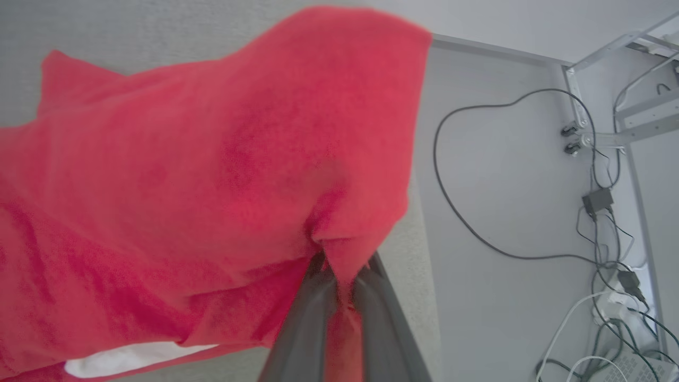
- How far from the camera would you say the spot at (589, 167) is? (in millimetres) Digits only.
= 820
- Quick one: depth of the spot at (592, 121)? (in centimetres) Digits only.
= 83.8
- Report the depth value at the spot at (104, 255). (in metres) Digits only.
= 0.138
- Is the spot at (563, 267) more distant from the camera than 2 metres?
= No
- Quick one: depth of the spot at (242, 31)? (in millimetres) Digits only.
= 240
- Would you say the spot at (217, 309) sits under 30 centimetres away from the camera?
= Yes
